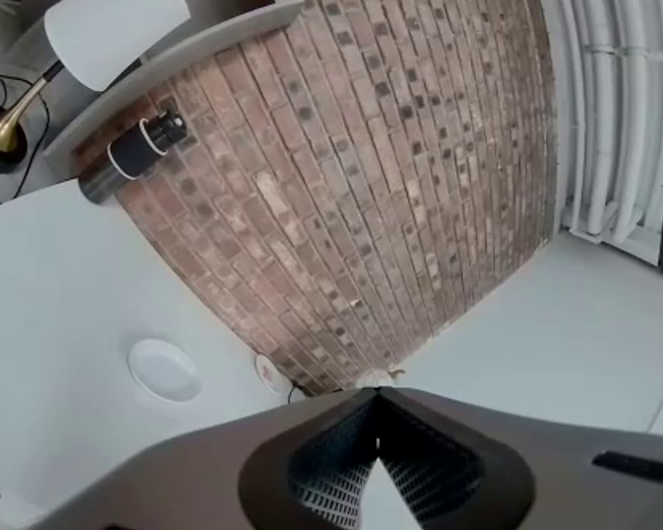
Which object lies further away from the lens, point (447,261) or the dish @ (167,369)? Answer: Farther: point (447,261)
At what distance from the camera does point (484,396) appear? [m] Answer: It's roughly 0.873 m from the lens.
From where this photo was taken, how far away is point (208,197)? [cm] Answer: I'd estimate 58.8 cm.
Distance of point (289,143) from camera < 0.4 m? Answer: No.
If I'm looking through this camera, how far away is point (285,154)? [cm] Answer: Its depth is about 60.3 cm.
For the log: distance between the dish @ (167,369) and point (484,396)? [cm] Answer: Estimated: 117.3 cm.
